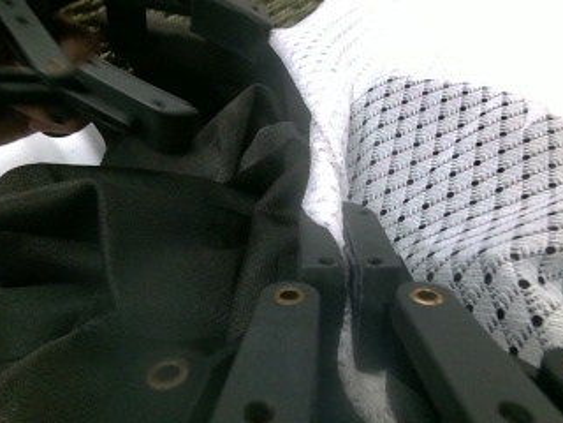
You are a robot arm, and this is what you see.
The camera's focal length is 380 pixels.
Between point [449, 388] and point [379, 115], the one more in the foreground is point [449, 388].
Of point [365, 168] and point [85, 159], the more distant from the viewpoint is point [85, 159].
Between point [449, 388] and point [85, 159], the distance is 321 millimetres.
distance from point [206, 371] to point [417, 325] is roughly 34 millimetres
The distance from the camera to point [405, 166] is 120 millimetres.
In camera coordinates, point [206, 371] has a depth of 55 millimetres.
